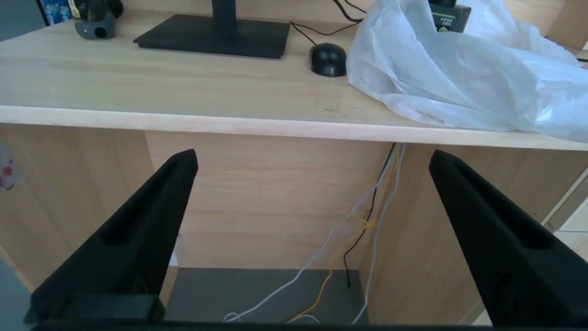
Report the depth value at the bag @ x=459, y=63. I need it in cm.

approximately 26.9 centimeters

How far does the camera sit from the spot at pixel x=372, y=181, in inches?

approximately 34.0 inches

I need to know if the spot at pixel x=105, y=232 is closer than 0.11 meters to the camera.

yes

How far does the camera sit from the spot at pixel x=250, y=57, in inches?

approximately 16.6 inches

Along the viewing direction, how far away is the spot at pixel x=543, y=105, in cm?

approximately 22.7 centimeters

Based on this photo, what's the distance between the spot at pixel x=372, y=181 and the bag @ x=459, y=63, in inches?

approximately 24.2 inches

